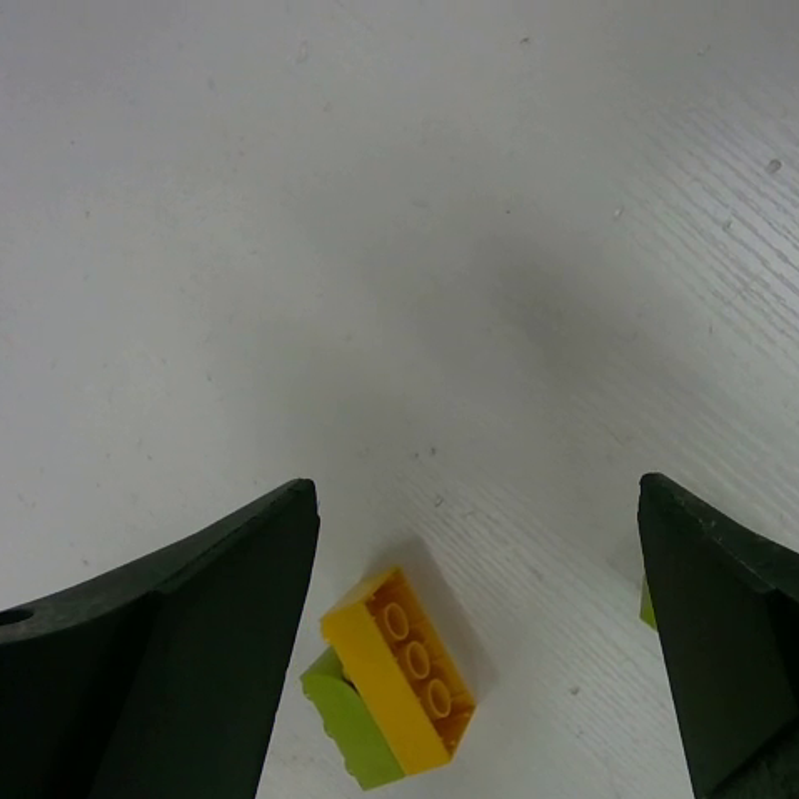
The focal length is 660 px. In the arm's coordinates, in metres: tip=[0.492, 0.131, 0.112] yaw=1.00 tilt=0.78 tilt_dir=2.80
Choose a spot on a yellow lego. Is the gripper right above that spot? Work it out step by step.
Yellow lego: at (381, 633)
Where the gripper would land: (537, 433)
Gap right in the picture ≈ -0.052 m
Gap up in the picture ≈ -0.068 m
Picture right, in the arm's axes = (cos(yaw), sin(yaw)) = (cos(1.00), sin(1.00)) = (0.540, 0.841)
Picture up, in the arm's axes = (-sin(yaw), cos(yaw)) = (-0.841, 0.540)
Move = gap right × picture right + gap up × picture up = -0.052 × (0.540, 0.841) + (-0.068) × (-0.841, 0.540) = (0.029, -0.080) m
Goal = tip + move = (0.492, 0.131) + (0.029, -0.080) = (0.521, 0.051) m
Distance to move = √(0.029² + (-0.080)²) = 0.085 m
Lined up (within 0.02 m)? 0.085 ≥ 0.02, so no
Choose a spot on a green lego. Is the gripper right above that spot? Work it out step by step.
Green lego: at (351, 724)
Where the gripper would land: (537, 433)
Gap right in the picture ≈ -0.063 m
Gap up in the picture ≈ -0.101 m
Picture right, in the arm's axes = (cos(yaw), sin(yaw)) = (cos(1.00), sin(1.00)) = (0.540, 0.841)
Picture up, in the arm's axes = (-sin(yaw), cos(yaw)) = (-0.841, 0.540)
Move = gap right × picture right + gap up × picture up = -0.063 × (0.540, 0.841) + (-0.101) × (-0.841, 0.540) = (0.051, -0.108) m
Goal = tip + move = (0.492, 0.131) + (0.051, -0.108) = (0.543, 0.023) m
Distance to move = √(0.051² + (-0.108)²) = 0.119 m
Lined up (within 0.02 m)? 0.119 ≥ 0.02, so no
